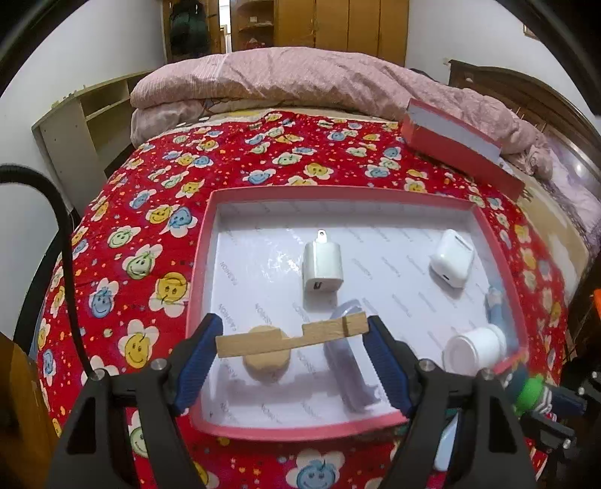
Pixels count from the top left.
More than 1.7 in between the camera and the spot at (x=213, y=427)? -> yep
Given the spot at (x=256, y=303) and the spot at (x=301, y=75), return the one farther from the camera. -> the spot at (x=301, y=75)
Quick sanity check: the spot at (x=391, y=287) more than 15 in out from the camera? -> nope
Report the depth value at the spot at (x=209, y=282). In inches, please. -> 6.4 in
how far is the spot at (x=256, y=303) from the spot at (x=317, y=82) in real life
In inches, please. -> 25.2 in
